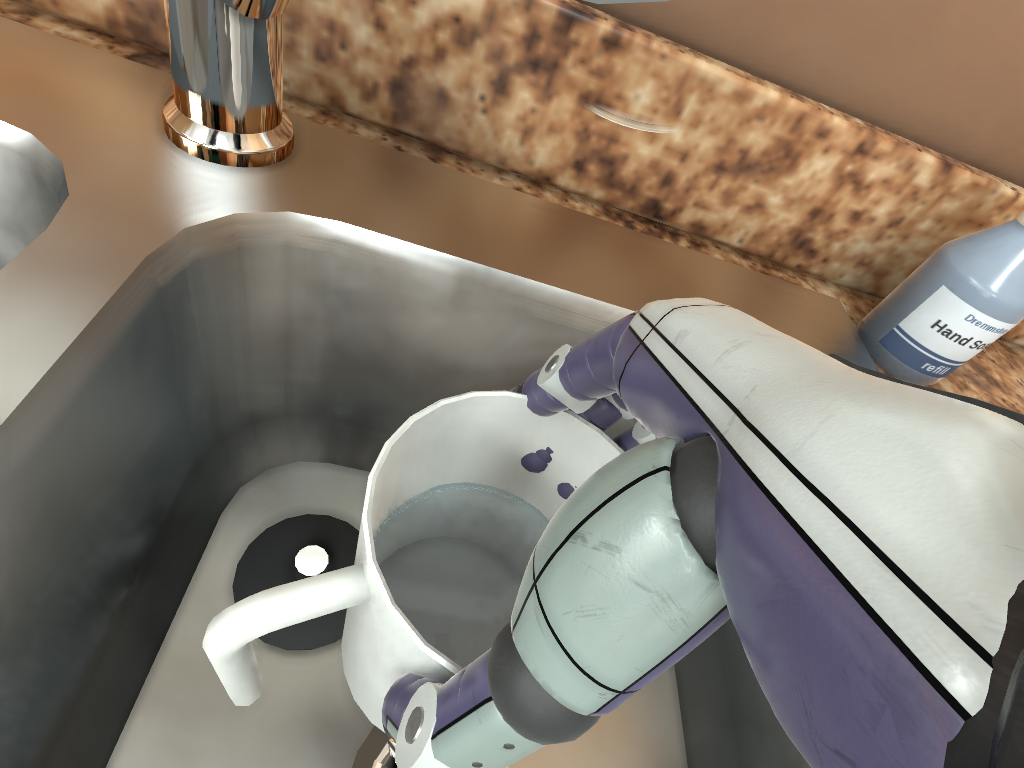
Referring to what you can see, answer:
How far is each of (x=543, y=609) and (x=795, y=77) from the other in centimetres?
36.4

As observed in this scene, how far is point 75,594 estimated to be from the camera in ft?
0.712

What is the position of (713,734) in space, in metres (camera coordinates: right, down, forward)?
(0.119, 0.206, 0.326)

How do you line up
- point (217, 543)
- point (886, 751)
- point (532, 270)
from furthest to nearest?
1. point (217, 543)
2. point (532, 270)
3. point (886, 751)

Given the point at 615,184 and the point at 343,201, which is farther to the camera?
the point at 615,184

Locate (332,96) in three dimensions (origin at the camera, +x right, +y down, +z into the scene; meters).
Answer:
(-0.108, -0.173, 0.333)

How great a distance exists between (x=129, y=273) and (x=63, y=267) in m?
0.020

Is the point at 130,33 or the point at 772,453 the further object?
the point at 130,33

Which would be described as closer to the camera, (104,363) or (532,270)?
(104,363)

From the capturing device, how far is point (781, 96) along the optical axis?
1.052 ft

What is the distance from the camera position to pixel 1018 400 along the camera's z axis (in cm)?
39.0

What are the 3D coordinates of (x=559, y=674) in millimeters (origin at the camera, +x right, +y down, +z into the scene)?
(8, 46, 88)

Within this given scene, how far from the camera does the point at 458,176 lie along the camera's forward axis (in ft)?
1.091

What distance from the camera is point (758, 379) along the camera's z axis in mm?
81

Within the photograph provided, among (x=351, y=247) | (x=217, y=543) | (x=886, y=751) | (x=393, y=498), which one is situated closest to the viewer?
(x=886, y=751)

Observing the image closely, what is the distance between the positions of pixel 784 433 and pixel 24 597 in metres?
0.238

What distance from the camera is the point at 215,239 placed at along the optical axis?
9.67 inches

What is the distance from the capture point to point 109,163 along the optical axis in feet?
0.801

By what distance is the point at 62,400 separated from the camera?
0.181 m

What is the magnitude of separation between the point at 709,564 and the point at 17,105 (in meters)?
0.338

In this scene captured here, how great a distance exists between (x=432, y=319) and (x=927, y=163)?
0.320 meters

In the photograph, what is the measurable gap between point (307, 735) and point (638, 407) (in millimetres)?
277

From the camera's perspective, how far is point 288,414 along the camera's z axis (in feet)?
1.177
